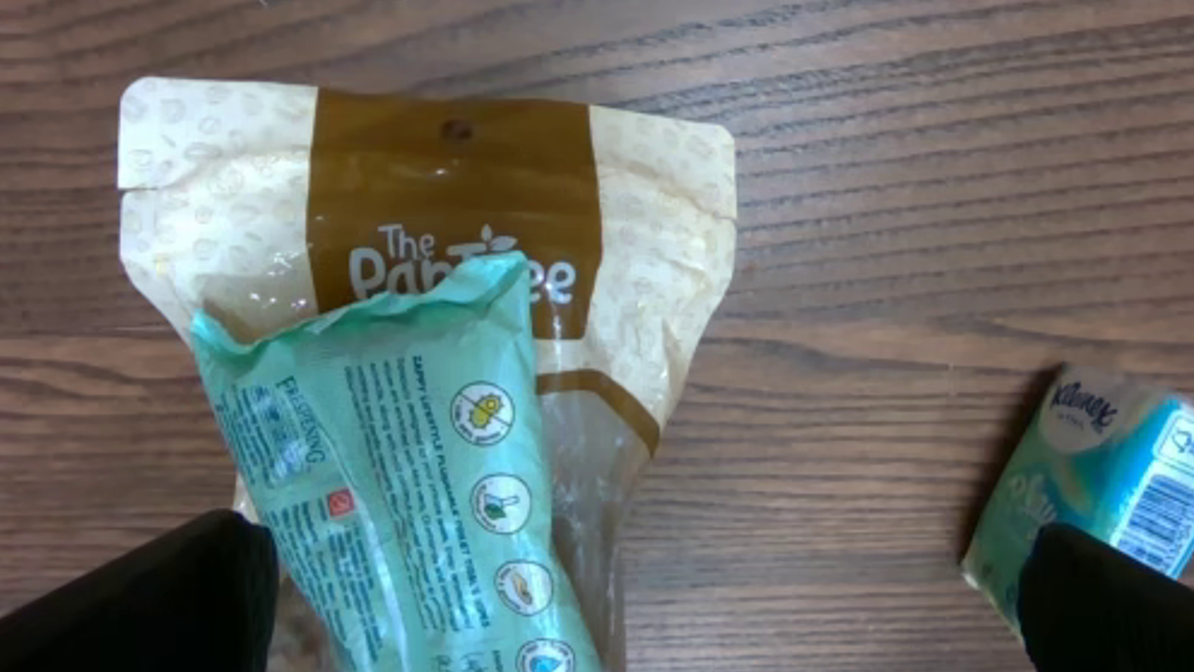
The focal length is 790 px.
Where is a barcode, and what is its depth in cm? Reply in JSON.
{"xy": [1171, 504], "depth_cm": 19.0}
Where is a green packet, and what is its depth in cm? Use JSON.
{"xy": [379, 410], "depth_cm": 15.8}
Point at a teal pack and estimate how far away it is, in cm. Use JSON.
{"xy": [1127, 463], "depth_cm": 19.4}
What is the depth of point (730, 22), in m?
0.22
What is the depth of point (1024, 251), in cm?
23.7
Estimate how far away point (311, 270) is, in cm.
17.9
